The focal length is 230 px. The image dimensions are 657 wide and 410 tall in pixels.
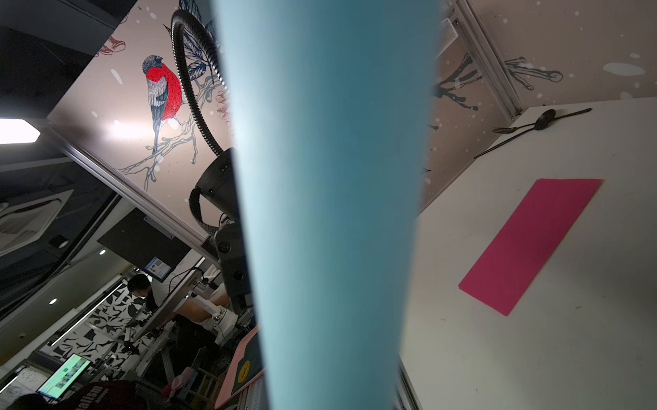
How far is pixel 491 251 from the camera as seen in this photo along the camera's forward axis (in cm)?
49.1

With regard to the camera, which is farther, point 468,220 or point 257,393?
point 257,393

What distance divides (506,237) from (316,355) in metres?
0.564

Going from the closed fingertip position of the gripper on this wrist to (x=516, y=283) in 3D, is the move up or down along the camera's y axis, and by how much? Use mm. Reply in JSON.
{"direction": "down", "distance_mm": 85}

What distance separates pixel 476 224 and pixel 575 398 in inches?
13.11

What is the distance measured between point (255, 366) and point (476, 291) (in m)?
0.787

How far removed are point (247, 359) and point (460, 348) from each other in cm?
82.9

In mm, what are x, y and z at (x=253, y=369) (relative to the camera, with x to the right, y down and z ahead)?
(-274, 564, 831)

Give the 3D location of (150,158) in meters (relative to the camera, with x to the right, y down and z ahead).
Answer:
(-0.530, -0.121, 0.678)

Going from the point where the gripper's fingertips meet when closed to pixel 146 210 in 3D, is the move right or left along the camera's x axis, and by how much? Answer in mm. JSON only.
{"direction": "left", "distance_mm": 554}

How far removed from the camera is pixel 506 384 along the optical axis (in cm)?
33.8

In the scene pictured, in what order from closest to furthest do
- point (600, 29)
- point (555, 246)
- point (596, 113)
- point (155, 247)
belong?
point (555, 246) < point (600, 29) < point (596, 113) < point (155, 247)

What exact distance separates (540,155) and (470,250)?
0.284 metres

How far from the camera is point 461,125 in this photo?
2.539ft

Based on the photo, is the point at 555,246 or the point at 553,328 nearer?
the point at 553,328

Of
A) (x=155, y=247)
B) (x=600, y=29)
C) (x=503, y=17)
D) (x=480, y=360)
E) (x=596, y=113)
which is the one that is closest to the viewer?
(x=480, y=360)

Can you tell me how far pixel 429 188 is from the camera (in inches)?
32.28

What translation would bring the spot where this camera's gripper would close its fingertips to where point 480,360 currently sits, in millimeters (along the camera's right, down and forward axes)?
(243, 192, 284)

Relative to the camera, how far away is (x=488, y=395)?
13.58 inches

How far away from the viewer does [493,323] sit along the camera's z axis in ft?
1.319

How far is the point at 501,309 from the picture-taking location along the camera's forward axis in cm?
40.6

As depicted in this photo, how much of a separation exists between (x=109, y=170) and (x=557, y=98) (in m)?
1.288

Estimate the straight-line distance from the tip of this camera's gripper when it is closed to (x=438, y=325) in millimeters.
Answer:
469

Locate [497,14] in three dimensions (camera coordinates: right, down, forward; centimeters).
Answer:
(45.0, -47.1, 61.8)

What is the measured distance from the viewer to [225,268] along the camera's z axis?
0.160 metres

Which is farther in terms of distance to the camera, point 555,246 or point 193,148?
point 193,148

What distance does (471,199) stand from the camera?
2.080 ft
